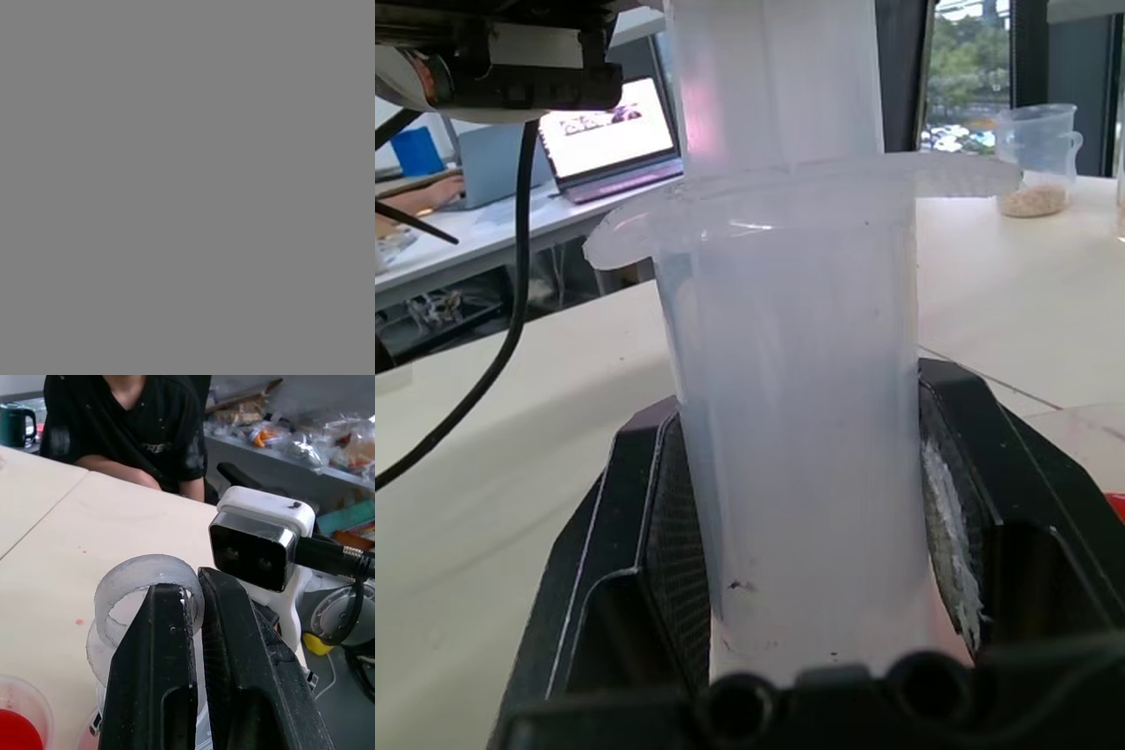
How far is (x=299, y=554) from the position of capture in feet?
0.661

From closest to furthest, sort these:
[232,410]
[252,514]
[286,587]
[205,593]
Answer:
[205,593] → [252,514] → [286,587] → [232,410]

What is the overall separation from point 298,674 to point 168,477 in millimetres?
956

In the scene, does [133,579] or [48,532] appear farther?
[48,532]

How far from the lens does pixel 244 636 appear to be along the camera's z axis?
0.070 metres

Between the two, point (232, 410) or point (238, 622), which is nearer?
point (238, 622)

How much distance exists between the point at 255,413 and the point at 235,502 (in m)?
1.386

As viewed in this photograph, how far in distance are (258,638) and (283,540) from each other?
0.112 meters

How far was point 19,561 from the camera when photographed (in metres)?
0.406

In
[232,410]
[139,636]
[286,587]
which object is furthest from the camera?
[232,410]

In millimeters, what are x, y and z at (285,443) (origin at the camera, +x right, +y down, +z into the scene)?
(378, -466, 1404)

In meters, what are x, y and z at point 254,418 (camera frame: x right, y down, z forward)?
(0.267, -0.580, 1.423)

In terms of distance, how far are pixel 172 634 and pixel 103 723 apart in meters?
0.020

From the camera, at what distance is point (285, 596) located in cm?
23.8

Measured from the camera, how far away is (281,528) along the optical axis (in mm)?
181

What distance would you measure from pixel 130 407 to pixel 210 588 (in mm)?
892

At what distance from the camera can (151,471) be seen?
94.7cm

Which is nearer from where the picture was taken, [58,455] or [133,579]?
[133,579]

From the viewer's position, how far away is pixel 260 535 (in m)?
0.175

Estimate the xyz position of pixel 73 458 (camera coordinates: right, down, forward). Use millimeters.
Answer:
(-301, -273, 895)

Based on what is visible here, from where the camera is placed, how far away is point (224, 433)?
141.5 centimetres

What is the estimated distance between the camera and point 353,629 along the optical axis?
0.918ft

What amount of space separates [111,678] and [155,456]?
36.65 inches
